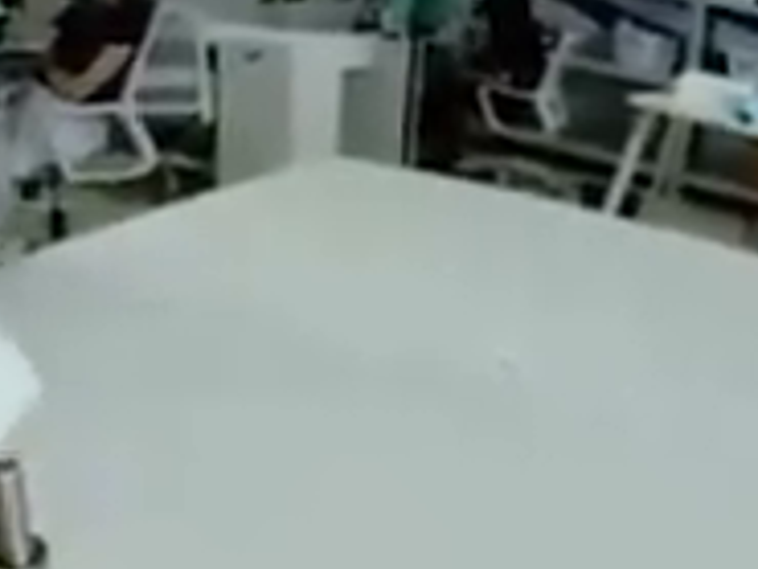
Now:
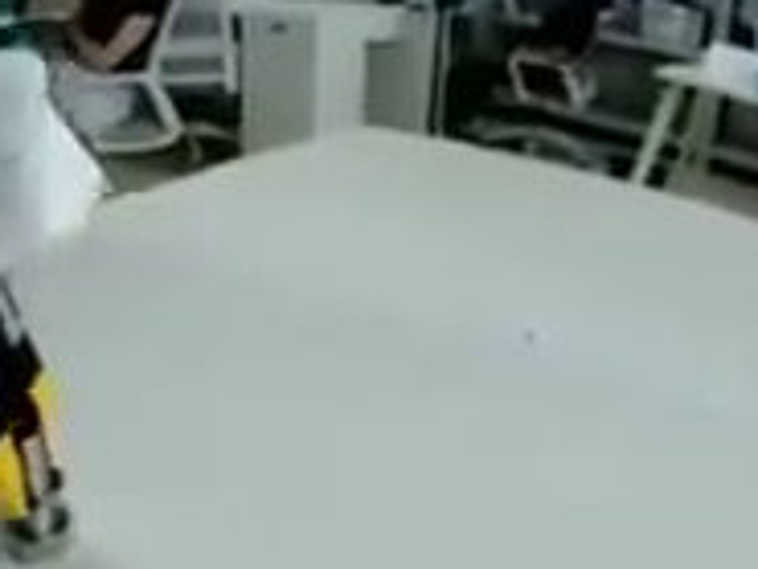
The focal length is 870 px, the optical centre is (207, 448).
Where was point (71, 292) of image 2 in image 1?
[49, 328]
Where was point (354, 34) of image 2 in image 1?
[329, 63]
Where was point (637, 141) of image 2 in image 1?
[609, 168]
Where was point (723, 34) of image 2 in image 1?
[696, 61]
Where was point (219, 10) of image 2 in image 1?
[195, 39]
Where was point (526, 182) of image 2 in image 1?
[499, 213]
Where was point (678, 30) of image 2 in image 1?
[651, 57]
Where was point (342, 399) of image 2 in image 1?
[315, 431]
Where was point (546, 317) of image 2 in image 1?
[518, 347]
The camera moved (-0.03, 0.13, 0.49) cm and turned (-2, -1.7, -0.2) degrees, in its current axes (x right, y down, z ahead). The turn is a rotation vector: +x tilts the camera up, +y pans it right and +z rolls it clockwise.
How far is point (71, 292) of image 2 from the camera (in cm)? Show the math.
In image 1: (49, 328)
Lens distortion: small
With the camera's turn undone = (49, 328) rotated by (2, 1.7, 0.2) degrees = (75, 297)
Shift in y = 297 - 292 = 5 px, too small to triangulate
Depth: about 70.5 cm
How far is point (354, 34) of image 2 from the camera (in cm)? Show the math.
In image 1: (329, 63)
Lens distortion: too large to triangulate
Depth: about 361.7 cm
